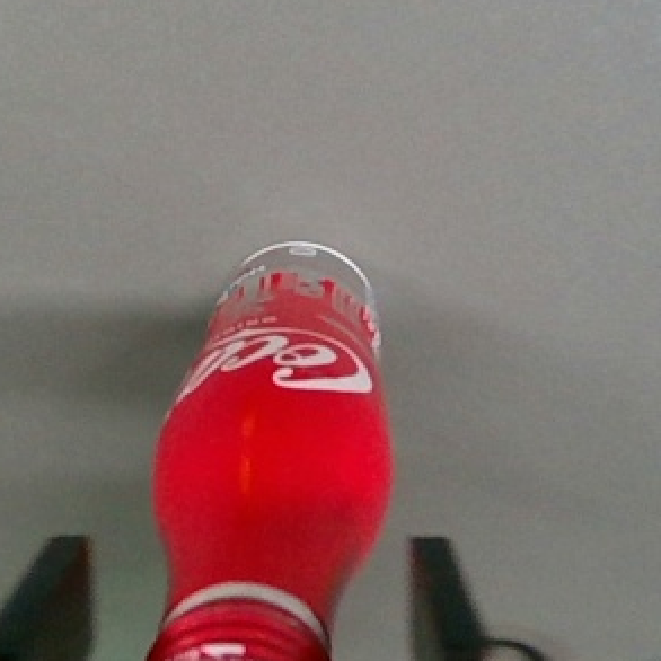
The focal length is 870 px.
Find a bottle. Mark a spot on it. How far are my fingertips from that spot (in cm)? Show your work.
Where the fingertips would meet: at (237, 577), depth ≈ 15.5 cm
Bottle: at (274, 452), depth ≈ 14.6 cm
Forward = object depth - fingertip depth = 14.6 - 15.5 = -0.9 cm
Right of the fingertips ≈ 0.7 cm
Down from the fingertips ≈ -2.4 cm
Total distance = √(forward² + right² + down²) = √((-0.9)² + 0.7² + (-2.4)²) = 2.7 cm
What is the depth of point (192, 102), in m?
0.270
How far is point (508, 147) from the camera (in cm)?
27.1
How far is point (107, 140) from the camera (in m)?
0.274
